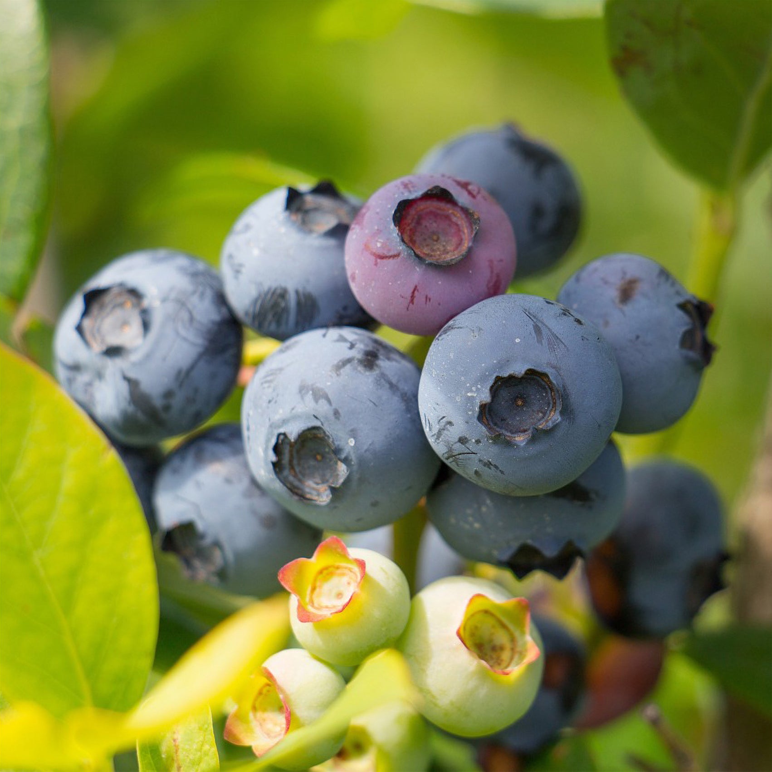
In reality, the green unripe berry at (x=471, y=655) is 1.0 cm wide.
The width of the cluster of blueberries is 5.1 cm.
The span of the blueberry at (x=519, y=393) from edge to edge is 1.5 cm.
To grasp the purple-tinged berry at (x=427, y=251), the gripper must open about 1.4 cm.
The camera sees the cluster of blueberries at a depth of 11.5 cm.
